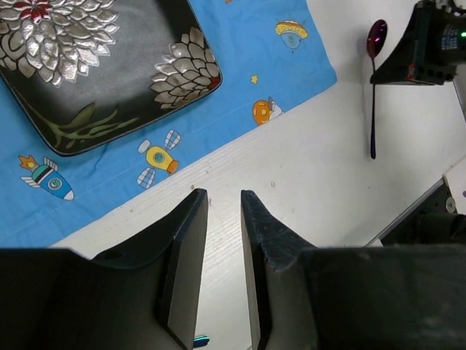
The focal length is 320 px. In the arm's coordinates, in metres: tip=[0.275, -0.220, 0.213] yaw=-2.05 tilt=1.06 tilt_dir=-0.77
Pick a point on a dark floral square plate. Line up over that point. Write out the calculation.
Dark floral square plate: at (97, 45)
Going straight down, the gripper lands at: (142, 194)
Error right in the picture ≈ -0.050 m
Error up in the picture ≈ 0.148 m
Picture right, in the arm's axes = (cos(yaw), sin(yaw)) = (cos(-2.05), sin(-2.05)) = (-0.461, -0.887)
Picture up, in the arm's axes = (-sin(yaw), cos(yaw)) = (0.887, -0.461)
Move = error right · picture right + error up · picture up = -0.050 · (-0.461, -0.887) + 0.148 · (0.887, -0.461) = (0.154, -0.024) m
Target = tip + move = (0.275, -0.220) + (0.154, -0.024) = (0.429, -0.244) m
Length of the move = √(0.154² + (-0.024)²) = 0.156 m
Lined up before moving (within 0.02 m)? 0.156 ≥ 0.02, so no
